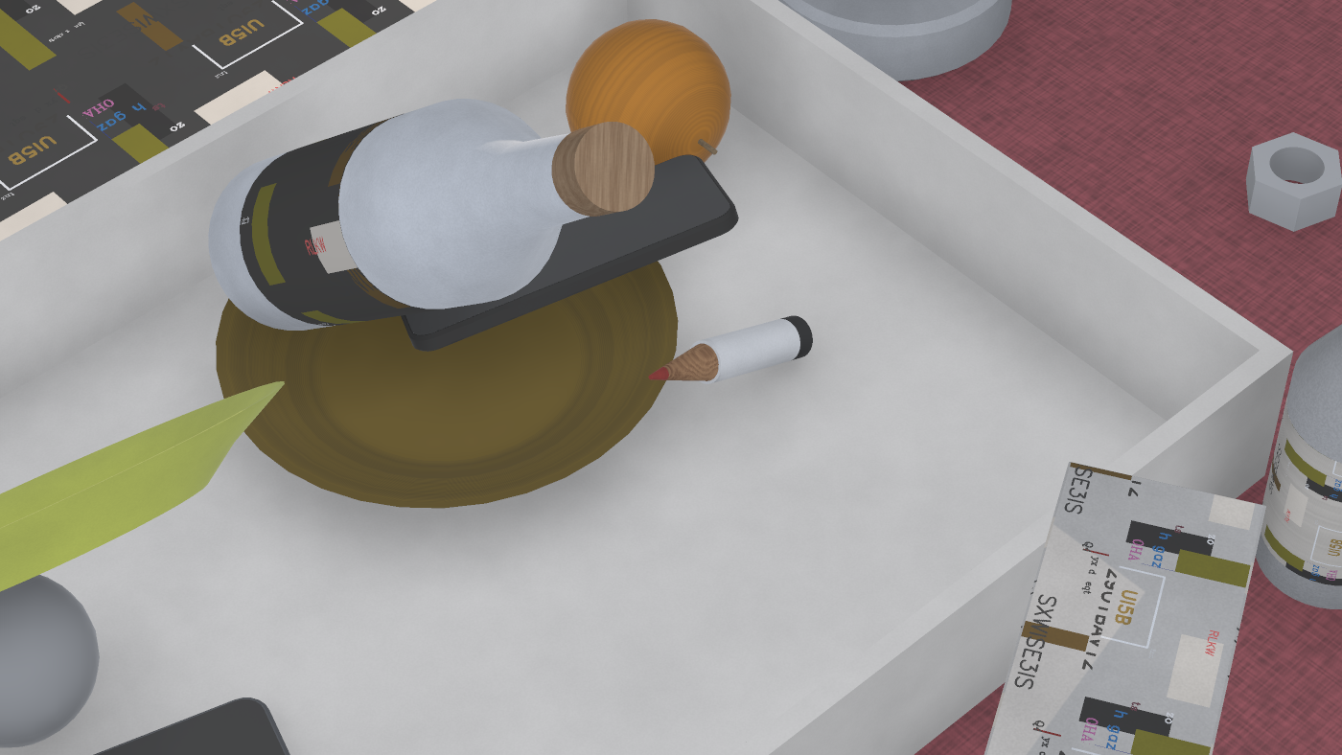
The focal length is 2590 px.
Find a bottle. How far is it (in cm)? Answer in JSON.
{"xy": [414, 214], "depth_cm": 92.7}
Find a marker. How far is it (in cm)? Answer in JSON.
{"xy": [740, 352], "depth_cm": 107.2}
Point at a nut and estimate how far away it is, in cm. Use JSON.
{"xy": [1298, 167], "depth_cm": 118.1}
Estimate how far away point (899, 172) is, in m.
1.14
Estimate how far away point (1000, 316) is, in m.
1.13
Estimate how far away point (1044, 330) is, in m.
1.12
